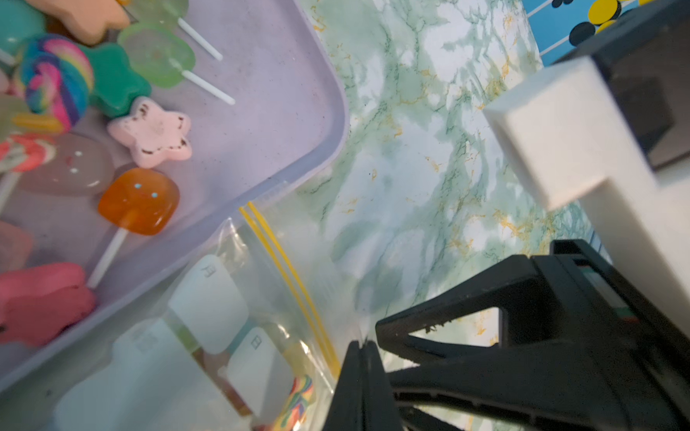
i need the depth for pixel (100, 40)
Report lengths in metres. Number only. 0.093
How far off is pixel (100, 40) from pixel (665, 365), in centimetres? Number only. 20.0
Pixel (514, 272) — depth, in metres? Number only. 0.113
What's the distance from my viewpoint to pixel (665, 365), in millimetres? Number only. 68
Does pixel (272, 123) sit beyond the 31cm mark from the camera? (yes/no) No
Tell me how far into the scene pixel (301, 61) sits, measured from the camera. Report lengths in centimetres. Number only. 14.4
